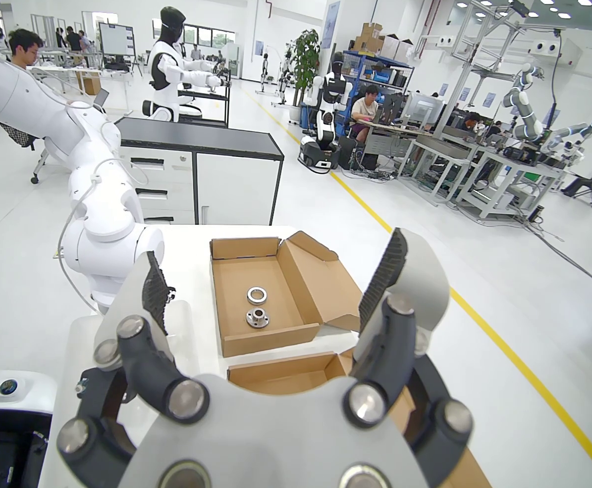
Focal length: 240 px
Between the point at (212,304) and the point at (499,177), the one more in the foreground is the point at (212,304).
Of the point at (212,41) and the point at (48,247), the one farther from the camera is the point at (212,41).
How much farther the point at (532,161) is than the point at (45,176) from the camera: 1.1 meters.
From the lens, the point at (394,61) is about 3.7 meters away.
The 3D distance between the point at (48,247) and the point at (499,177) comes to 5.4 meters.
